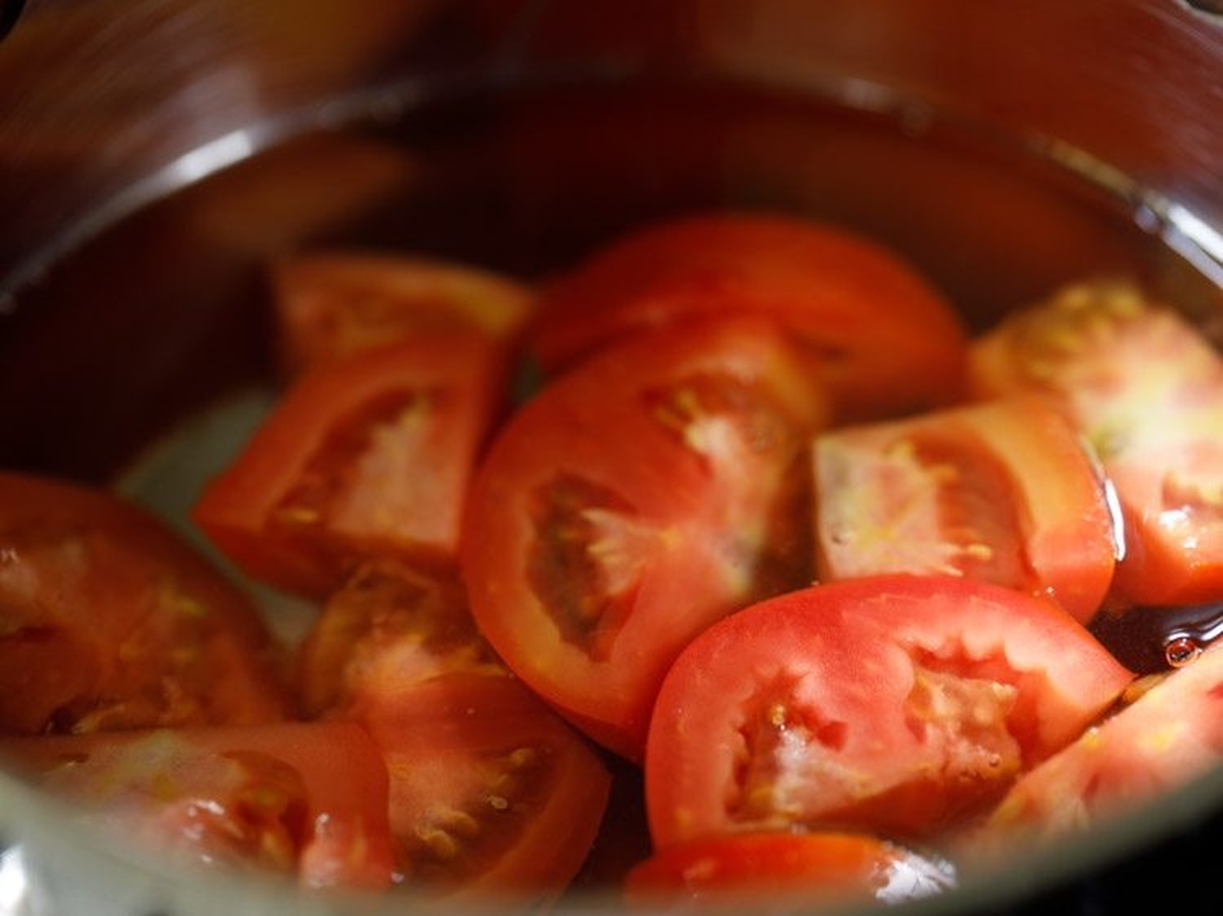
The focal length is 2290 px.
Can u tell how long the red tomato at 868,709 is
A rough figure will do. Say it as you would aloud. Six centimetres.
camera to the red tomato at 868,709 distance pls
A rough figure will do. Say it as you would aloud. Twenty-six centimetres.
